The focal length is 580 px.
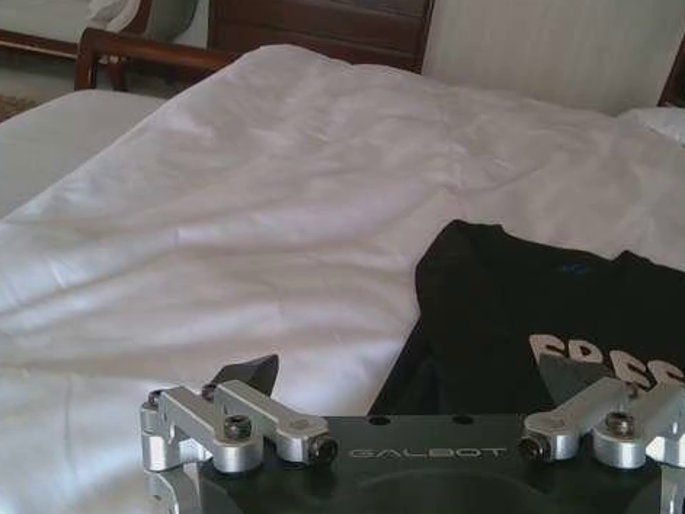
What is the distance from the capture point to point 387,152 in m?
0.916

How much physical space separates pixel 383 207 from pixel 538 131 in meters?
0.640

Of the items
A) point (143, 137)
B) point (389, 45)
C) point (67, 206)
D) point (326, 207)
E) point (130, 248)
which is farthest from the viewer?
point (389, 45)

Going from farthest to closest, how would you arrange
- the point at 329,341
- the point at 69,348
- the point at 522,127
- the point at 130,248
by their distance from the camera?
the point at 522,127 > the point at 130,248 > the point at 329,341 > the point at 69,348

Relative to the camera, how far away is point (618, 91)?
3431 millimetres

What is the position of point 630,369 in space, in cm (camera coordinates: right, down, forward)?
(25.1, 9.8, 48.7)

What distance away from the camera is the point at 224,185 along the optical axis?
2.242 feet

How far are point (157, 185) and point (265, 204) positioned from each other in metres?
0.121

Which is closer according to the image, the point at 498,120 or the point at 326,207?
the point at 326,207

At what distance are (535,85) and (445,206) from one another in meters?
3.071

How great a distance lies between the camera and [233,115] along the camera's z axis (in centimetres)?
94.3

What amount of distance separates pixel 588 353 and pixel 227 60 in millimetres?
1370

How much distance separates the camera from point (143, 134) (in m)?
0.778

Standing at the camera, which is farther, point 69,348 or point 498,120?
point 498,120

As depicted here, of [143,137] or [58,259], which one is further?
[143,137]

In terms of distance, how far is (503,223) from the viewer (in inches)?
28.65

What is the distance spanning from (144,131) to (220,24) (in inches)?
95.85

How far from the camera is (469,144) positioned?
102.1 centimetres

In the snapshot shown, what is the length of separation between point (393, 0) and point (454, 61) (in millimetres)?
712

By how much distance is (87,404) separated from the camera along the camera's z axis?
0.352 meters

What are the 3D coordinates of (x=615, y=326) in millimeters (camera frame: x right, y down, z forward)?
(267, 68, 545)

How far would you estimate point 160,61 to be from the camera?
1610 millimetres

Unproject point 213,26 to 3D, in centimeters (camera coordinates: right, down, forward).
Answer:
(-67.1, -119.6, 297.5)
